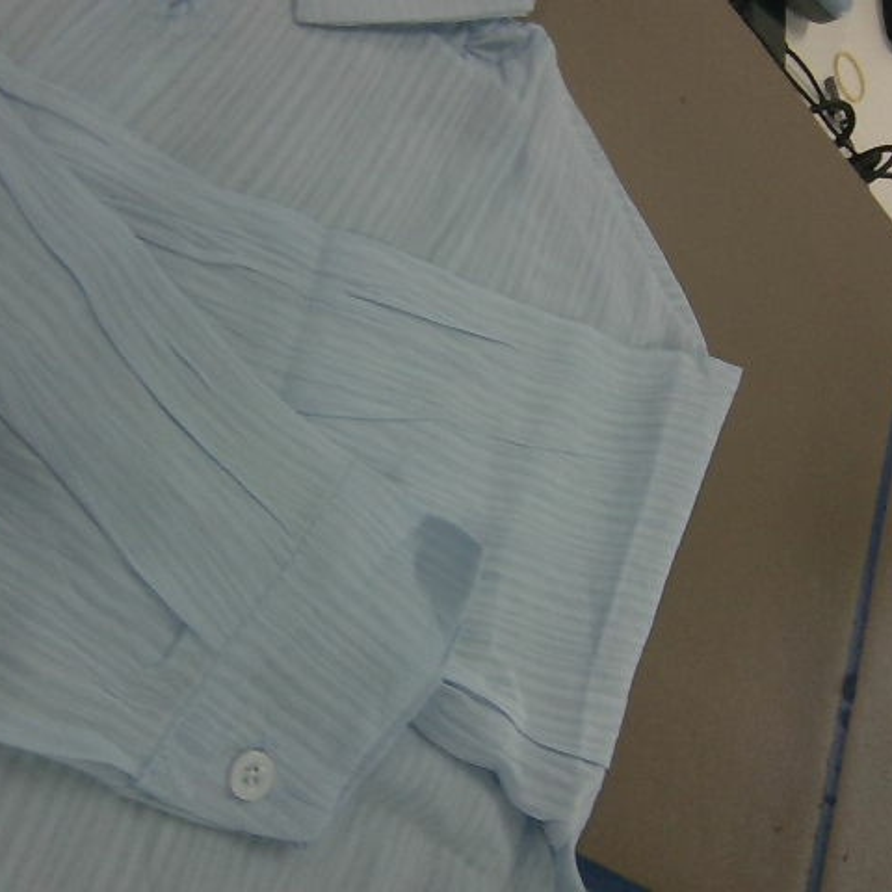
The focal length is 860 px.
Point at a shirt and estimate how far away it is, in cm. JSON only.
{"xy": [240, 407], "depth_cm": 23.4}
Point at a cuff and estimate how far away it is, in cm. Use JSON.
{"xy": [335, 660], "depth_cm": 23.1}
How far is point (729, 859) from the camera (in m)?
0.34
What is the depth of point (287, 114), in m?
0.26
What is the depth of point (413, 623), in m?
0.24
